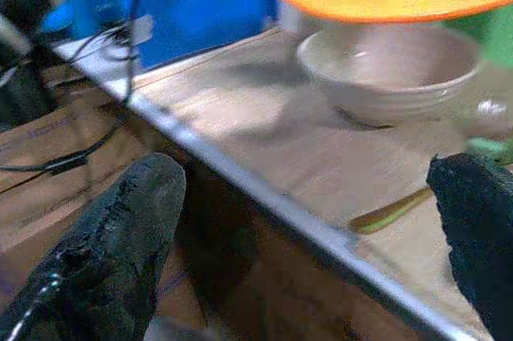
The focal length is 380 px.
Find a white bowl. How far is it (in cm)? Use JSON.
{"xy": [388, 73], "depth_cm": 41.1}
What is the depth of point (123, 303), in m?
0.066
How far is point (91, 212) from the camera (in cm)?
7.0
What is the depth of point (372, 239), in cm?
25.0
